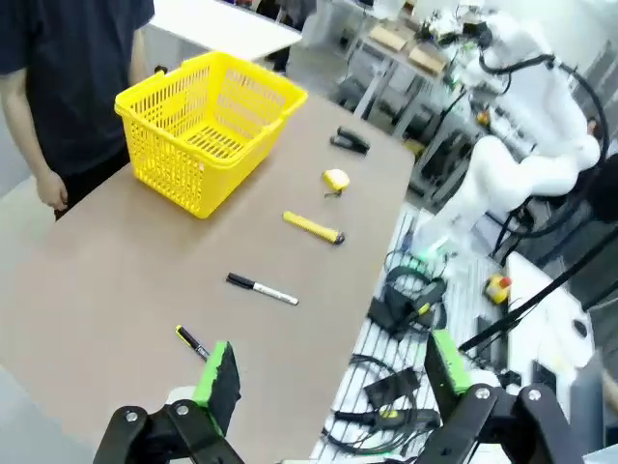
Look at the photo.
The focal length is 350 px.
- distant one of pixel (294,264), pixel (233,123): pixel (233,123)
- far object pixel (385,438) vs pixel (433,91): pixel (433,91)
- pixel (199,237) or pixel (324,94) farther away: pixel (324,94)
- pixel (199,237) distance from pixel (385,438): 23 inches
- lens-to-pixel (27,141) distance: 24 inches
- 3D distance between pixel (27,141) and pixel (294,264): 27 inches
